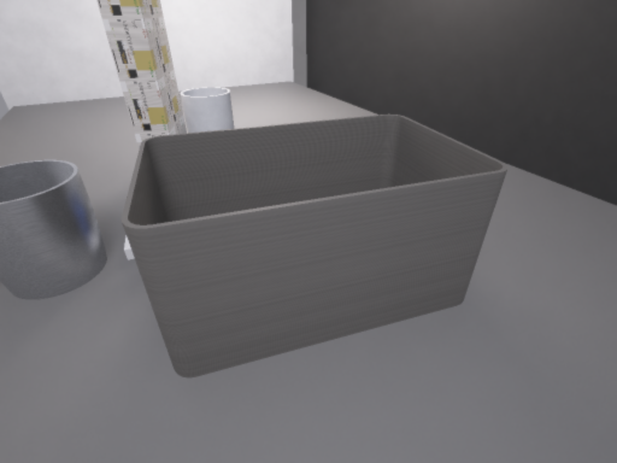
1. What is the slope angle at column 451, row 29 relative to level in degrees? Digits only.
90
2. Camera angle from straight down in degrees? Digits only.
57
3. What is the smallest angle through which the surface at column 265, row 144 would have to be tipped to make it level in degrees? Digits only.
90
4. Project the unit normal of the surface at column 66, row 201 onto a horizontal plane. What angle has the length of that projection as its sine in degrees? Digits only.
90
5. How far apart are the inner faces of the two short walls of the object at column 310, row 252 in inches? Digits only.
9.9
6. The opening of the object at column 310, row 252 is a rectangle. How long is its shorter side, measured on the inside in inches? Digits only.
6.2
